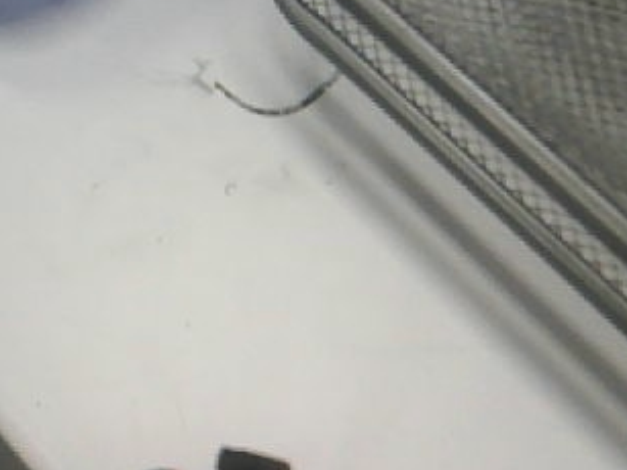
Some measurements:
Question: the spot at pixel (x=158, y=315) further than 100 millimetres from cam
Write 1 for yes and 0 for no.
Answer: 1

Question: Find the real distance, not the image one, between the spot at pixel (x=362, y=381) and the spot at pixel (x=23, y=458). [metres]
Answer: 0.095 metres

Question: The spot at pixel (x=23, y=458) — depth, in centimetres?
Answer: 26.9 centimetres

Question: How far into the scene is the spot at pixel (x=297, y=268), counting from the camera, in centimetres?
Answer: 27.9 centimetres

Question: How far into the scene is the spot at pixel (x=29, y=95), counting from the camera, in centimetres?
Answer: 29.8 centimetres

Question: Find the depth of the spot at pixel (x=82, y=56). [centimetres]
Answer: 30.0 centimetres

